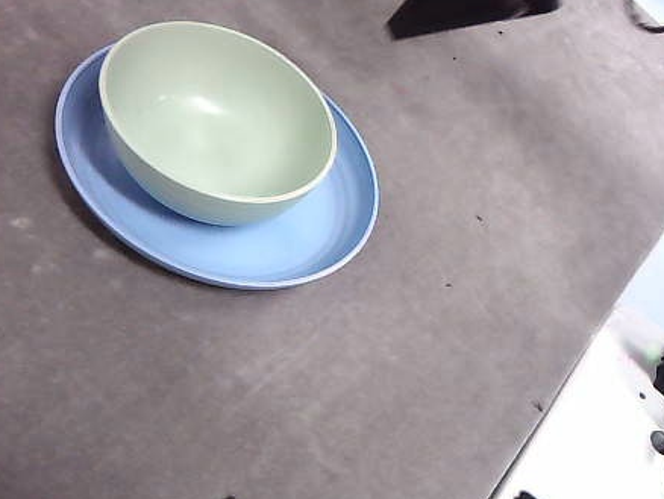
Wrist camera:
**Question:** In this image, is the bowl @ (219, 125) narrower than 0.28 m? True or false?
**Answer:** True

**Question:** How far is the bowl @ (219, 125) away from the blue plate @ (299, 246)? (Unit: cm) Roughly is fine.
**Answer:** 10 cm

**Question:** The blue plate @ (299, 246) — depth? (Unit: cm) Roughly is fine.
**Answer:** 45 cm

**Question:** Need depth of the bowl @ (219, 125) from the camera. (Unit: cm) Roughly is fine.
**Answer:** 47 cm

